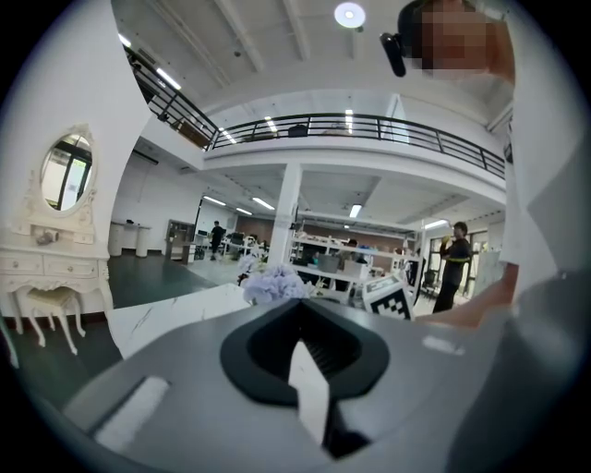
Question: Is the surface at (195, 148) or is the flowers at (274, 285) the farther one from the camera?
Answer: surface at (195, 148)

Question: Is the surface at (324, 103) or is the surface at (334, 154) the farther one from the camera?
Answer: surface at (324, 103)

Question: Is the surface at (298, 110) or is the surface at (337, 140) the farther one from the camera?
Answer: surface at (298, 110)

